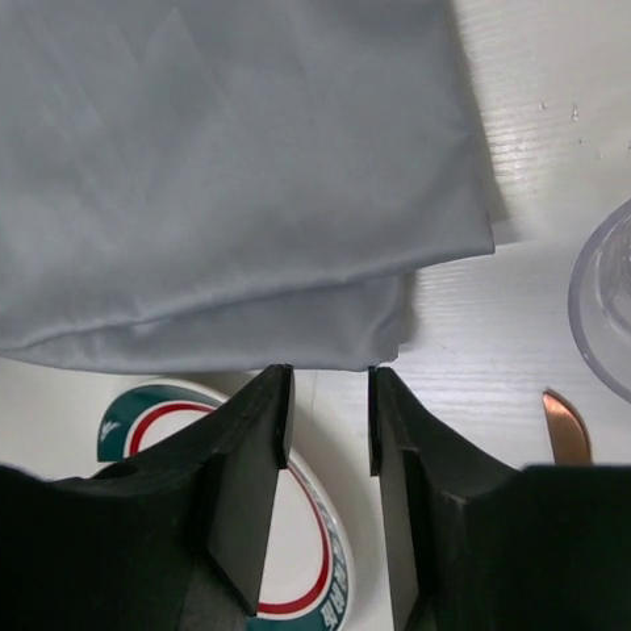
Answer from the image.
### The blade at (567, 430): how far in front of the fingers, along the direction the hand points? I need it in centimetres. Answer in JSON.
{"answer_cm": 2.2}

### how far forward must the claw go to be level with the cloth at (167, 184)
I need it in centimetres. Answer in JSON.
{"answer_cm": 14.1}

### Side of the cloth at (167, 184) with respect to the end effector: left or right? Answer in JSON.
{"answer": "left"}

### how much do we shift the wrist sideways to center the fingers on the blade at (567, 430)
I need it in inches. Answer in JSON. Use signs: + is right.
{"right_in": 3.9}

